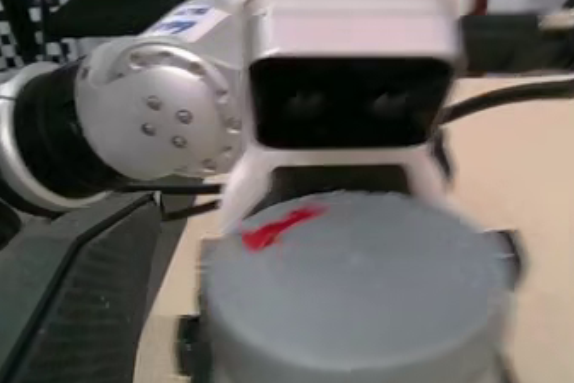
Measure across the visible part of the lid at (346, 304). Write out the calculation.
Physical span ≈ 4.1 cm
Edges: (205, 304), (506, 304)
Apparent span = 506 − 205 = 301 px
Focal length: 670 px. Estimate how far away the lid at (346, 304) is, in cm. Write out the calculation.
Distance = focal length × physical span ÷ apparent span = 670 × 4.1 ÷ 301 = 9.1 cm
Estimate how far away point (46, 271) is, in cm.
7.0
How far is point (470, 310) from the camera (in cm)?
8.9
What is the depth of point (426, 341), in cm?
8.3
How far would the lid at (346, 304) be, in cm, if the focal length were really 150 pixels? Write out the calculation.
Distance = focal length × physical span ÷ apparent span = 150 × 4.1 ÷ 301 = 2.0 cm
